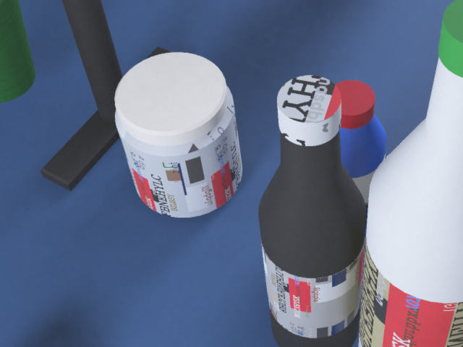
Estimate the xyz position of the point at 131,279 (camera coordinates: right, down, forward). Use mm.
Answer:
(-73, 78, 606)

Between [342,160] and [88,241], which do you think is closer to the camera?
[342,160]

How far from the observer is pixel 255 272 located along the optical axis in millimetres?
599

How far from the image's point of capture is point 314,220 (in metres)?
0.430

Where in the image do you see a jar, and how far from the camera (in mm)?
(179,134), 555 mm

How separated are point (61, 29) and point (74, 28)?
7.10 inches

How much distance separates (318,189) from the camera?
418 mm

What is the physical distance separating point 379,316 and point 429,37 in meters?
0.350

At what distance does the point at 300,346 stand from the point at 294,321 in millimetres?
34

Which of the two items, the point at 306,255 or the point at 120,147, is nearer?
the point at 306,255

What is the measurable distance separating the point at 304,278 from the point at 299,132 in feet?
0.362

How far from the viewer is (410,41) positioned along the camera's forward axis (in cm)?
72.6

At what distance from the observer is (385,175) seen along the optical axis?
1.287 ft

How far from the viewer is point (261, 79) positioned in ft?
2.346

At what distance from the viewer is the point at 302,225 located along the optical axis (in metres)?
0.433

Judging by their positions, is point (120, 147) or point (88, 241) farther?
point (120, 147)

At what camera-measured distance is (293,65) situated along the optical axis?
72.1 centimetres

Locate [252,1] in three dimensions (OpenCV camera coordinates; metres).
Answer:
(0.019, -0.162, 0.777)
